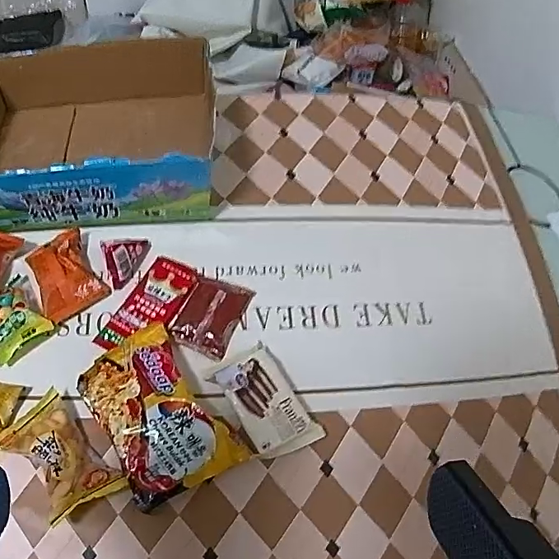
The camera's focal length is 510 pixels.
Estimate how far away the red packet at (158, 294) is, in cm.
59.4
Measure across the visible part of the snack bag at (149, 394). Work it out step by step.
Physical span ≈ 16.3 cm
Opposite edges: (123, 344), (196, 484)
Span in pixels = √((196 − 123)² + (484 − 344)²) = 158 px
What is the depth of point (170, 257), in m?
0.60
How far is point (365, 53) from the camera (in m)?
1.08
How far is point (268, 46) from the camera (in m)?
1.17
